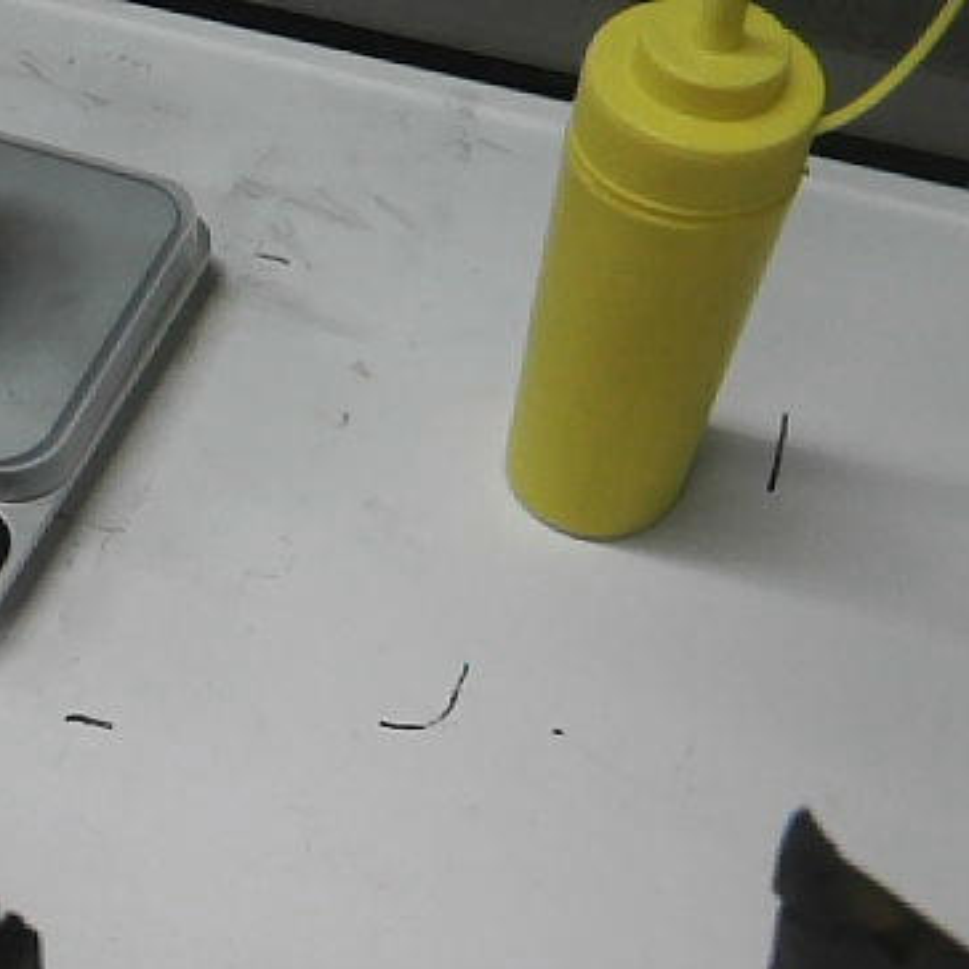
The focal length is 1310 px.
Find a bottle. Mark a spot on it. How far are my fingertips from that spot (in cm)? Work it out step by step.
Where the fingertips would meet: at (403, 967), depth ~ 11.7 cm
Bottle: at (701, 91), depth ~ 31.8 cm
Ahead = object depth - fingertip depth = 31.8 - 11.7 = 20.1 cm
Right of the fingertips ~ 7.7 cm
Down from the fingertips ~ -15.6 cm
Distance = sqrt(ahead**2 + right**2 + down**2) = sqrt(20.1**2 + 7.7**2 + (-15.6)**2) = 26.6 cm
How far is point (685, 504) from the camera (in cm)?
46.7
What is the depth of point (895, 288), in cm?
52.6
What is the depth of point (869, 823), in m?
0.41
